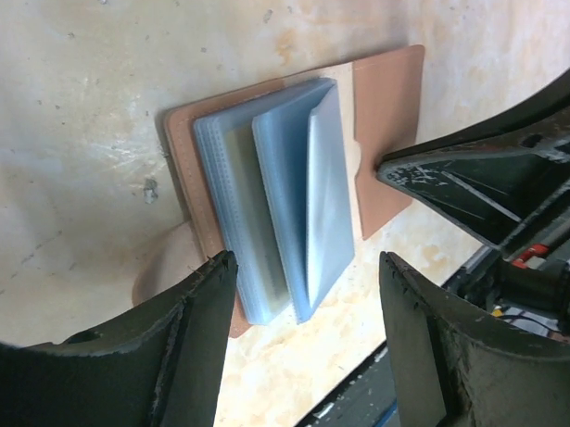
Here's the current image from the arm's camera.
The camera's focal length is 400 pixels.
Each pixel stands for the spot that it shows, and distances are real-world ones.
Measure how far pixel (x=20, y=316) and pixel (x=177, y=107) are from each other.

Approx. 8 cm

In the actual world, pixel (x=507, y=40) is how far from pixel (x=254, y=118)?

Approx. 31 cm

Let me check the distance from pixel (x=25, y=189) to pixel (x=145, y=305).

Approx. 6 cm

